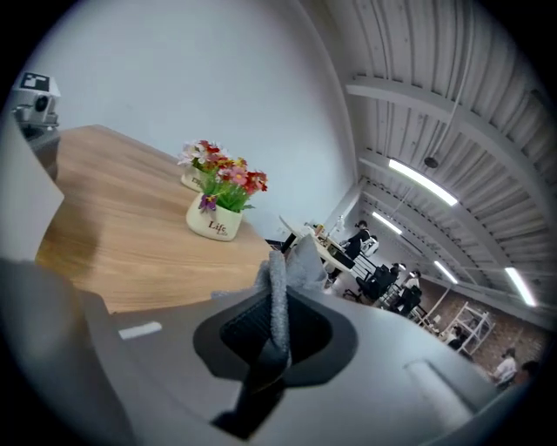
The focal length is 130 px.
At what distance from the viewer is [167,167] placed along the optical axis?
0.442 meters

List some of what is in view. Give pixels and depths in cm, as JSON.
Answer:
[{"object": "flower pot", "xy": [216, 221], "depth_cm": 26.3}]

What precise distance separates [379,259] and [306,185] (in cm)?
431.2

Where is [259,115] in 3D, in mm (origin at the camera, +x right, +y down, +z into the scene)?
(-199, -1065, 1100)

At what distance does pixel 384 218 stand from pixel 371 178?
1.981 meters

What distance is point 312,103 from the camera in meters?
1.307

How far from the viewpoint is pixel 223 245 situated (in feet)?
0.945

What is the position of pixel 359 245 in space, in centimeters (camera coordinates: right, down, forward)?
(163.7, 48.3, 245.9)

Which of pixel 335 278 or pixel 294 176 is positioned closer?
pixel 294 176

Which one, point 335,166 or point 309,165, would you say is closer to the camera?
point 309,165

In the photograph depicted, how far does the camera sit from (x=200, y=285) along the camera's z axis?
16.6 centimetres

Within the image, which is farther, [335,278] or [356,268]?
[356,268]

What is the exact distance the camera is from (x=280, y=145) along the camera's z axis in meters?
1.464

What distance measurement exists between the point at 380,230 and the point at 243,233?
5.699m

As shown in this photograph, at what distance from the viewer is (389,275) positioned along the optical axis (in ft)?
7.751

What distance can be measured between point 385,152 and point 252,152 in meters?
2.705

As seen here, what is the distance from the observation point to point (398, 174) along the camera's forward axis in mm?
2058

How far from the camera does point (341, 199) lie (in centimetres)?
360.1
